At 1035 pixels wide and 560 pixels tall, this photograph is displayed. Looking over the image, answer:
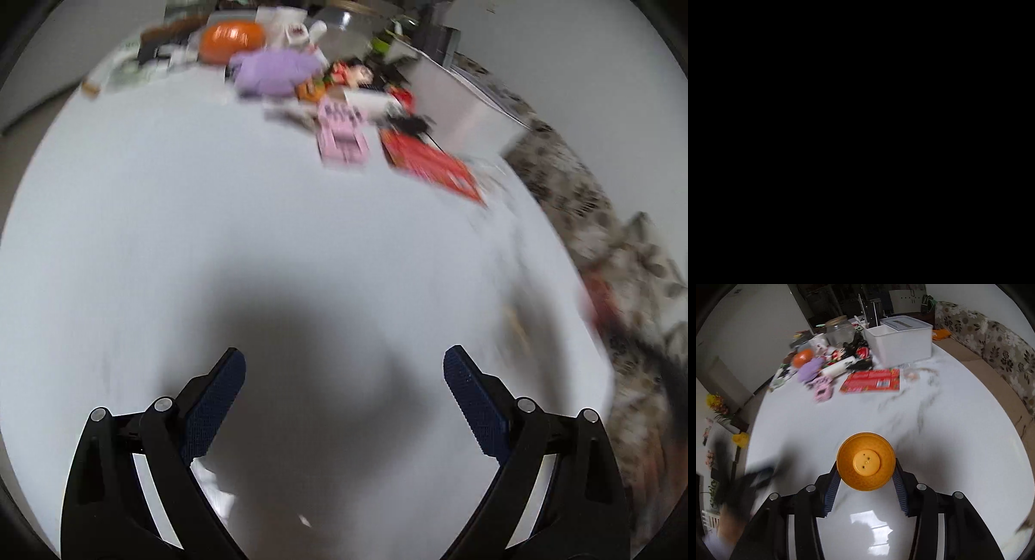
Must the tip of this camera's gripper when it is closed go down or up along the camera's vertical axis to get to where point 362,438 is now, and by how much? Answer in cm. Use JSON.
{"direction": "down", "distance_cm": 5.3}

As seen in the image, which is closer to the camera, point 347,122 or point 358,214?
point 358,214

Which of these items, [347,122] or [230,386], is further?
[347,122]

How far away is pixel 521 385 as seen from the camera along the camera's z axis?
189 mm

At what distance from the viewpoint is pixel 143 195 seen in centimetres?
14.4

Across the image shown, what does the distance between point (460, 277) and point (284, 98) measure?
0.282m

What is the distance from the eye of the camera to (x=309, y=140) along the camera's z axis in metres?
0.232

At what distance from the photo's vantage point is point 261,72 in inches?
8.93

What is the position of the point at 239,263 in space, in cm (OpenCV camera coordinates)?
(-6.5, -1.0, 15.1)

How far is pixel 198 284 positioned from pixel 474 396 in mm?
147

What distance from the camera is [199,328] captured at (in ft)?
0.411

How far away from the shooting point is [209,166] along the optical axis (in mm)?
176

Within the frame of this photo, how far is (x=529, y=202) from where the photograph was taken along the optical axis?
0.405 m

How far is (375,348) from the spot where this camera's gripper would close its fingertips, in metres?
0.034

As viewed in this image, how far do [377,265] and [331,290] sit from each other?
4.3 cm

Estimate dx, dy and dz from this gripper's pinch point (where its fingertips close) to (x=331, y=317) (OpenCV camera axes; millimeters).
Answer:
(-8, -12, 27)

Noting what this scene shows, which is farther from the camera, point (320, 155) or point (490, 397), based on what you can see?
point (320, 155)

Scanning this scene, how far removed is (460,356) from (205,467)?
0.428 ft

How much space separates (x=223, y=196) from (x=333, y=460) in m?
0.183

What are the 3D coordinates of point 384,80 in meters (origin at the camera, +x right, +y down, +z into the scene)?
(0.059, -0.306, 0.317)

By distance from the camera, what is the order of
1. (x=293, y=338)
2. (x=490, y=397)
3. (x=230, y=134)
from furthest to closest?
(x=230, y=134) → (x=293, y=338) → (x=490, y=397)

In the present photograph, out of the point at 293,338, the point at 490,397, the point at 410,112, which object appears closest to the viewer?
the point at 490,397

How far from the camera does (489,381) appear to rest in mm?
79

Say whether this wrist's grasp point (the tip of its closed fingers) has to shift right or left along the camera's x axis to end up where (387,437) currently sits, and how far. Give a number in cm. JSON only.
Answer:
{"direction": "right", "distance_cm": 2.4}

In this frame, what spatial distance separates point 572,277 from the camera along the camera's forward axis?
358 mm

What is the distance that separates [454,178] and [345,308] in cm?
24.1

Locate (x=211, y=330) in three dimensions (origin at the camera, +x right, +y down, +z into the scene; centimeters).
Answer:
(-7.3, 2.7, 12.8)
